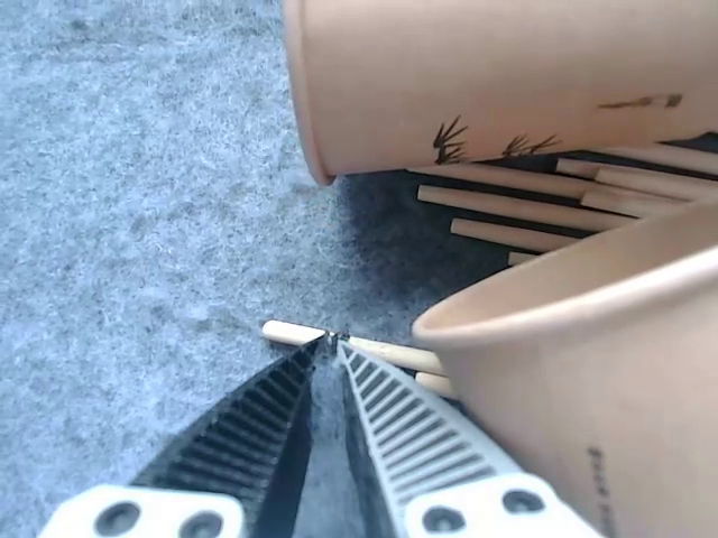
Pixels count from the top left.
I want to know how far point <141, 358> is from the camera. Report lengths in centimeters. Return JSON. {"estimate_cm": 14.8}
Looking at this photo, would you say point <512, 358> is nearer to the camera than point <269, 83>? Return JSON. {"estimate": true}
How much is the distance from point <146, 259> to point <269, 83>, in centimeters? Return JSON. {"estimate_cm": 6.6}
Let me check the distance from point <471, 465> to the chopstick at <294, 331>. Report lengths in centimeters. Return JSON. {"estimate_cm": 6.7}
